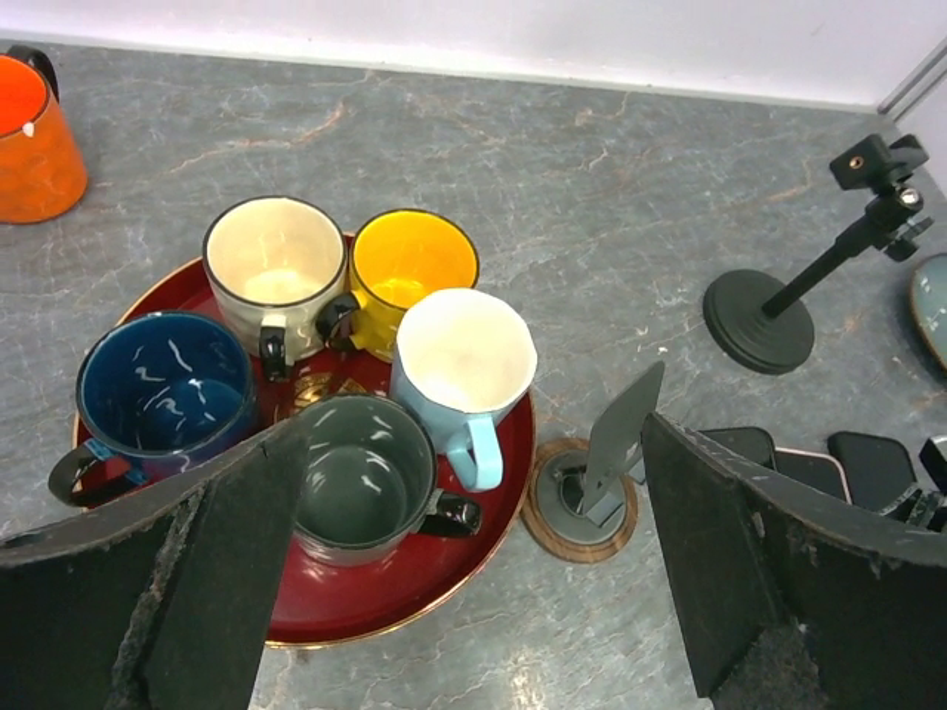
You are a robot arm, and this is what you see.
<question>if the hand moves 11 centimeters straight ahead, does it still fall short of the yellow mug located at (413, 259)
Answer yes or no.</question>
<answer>yes</answer>
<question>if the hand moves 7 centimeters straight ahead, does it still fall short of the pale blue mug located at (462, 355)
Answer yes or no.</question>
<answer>yes</answer>
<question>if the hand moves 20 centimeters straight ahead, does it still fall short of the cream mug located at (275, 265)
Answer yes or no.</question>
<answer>yes</answer>
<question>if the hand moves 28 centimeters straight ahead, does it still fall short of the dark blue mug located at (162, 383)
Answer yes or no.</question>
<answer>no</answer>
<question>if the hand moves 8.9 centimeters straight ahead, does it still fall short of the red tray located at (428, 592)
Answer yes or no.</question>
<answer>no</answer>
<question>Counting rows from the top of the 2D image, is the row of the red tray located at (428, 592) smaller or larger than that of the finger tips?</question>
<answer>larger</answer>
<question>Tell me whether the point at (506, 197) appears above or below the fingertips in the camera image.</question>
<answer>above</answer>
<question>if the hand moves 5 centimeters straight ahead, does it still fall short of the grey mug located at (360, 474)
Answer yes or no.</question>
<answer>yes</answer>
